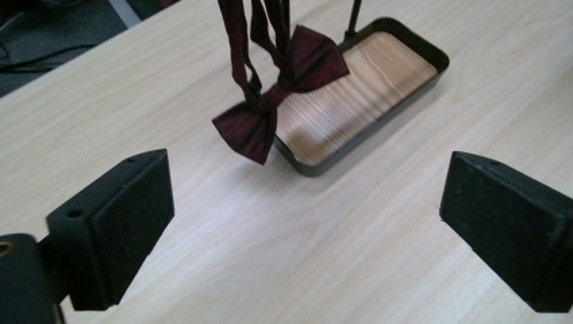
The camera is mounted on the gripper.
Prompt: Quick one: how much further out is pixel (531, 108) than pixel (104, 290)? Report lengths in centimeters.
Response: The extra depth of pixel (531, 108) over pixel (104, 290) is 24.5 centimetres.

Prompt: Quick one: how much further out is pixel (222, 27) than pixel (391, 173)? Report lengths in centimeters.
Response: The extra depth of pixel (222, 27) over pixel (391, 173) is 9.9 centimetres.

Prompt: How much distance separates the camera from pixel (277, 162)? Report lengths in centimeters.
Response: The camera depth at pixel (277, 162) is 30.0 centimetres.

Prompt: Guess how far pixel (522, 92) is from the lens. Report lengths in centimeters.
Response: Pixel (522, 92) has a depth from the camera of 31.9 centimetres.

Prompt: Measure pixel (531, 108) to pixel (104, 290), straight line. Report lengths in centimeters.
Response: The distance of pixel (531, 108) from pixel (104, 290) is about 39.7 centimetres.

